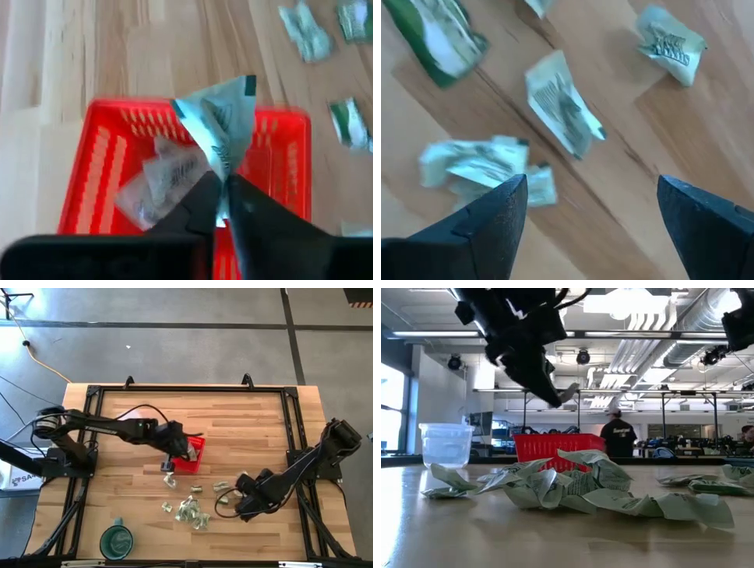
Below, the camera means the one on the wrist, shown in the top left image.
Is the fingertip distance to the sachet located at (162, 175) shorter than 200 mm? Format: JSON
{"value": true}
